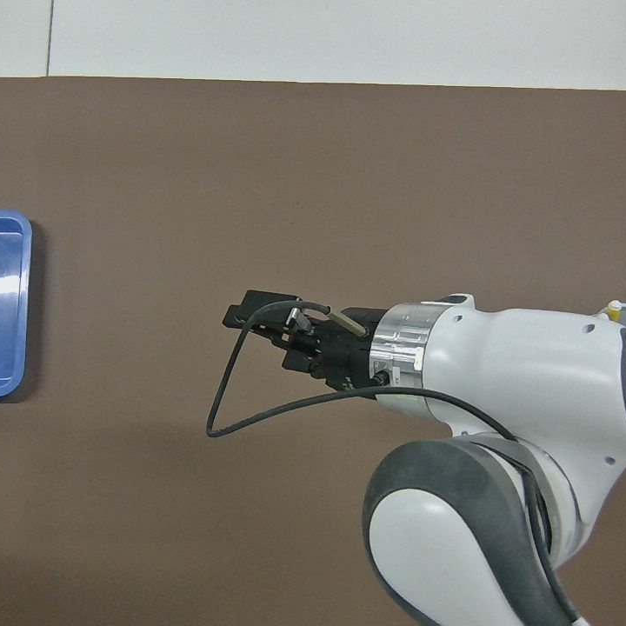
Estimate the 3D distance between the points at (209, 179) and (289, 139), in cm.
14.0
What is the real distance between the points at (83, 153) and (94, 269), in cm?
18.4
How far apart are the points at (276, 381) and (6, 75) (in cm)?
63.6
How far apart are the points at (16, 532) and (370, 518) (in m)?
0.666
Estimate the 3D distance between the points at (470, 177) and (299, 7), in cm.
38.9
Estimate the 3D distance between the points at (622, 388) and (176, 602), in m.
0.695
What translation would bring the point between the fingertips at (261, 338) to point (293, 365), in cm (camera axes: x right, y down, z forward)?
3.2, 2.9, 1.6
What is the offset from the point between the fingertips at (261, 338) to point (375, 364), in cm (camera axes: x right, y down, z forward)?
9.5, 1.3, -15.2
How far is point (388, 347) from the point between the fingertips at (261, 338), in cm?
18.9
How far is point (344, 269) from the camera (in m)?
0.895
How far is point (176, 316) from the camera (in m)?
0.884
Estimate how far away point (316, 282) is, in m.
0.892
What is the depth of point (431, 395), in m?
0.406
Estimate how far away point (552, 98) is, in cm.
93.4
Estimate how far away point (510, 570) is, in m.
0.301
